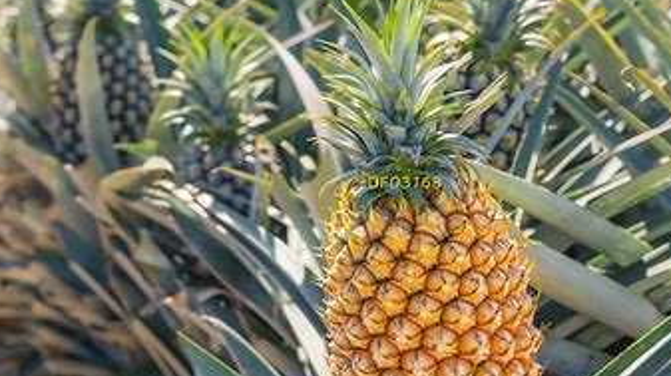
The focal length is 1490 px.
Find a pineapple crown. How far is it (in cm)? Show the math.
Pixel: (397, 106)
Opposite edges: (381, 10), (415, 205)
Apparent size = √((415 − 381)² + (205 − 10)²) = 198 px
Real size ≈ 12.8 cm
Distance from the camera = focal length × real size ÷ apparent size = 1490 × 12.8 ÷ 198 = 96.3 cm
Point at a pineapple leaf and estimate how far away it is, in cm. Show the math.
Pixel: (566, 215)
Opposite edges: (472, 166), (642, 255)
Apparent size = √((642 − 472)² + (255 − 166)²) = 192 px
Real size ≈ 14.1 cm
Distance from the camera = focal length × real size ÷ apparent size = 1490 × 14.1 ÷ 192 = 109.4 cm
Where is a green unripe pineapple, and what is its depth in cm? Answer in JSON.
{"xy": [112, 44], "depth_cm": 165.2}
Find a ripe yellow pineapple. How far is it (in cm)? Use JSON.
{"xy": [419, 259], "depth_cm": 92.3}
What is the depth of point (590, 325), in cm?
114.7
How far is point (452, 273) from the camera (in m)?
0.93
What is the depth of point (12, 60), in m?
1.80
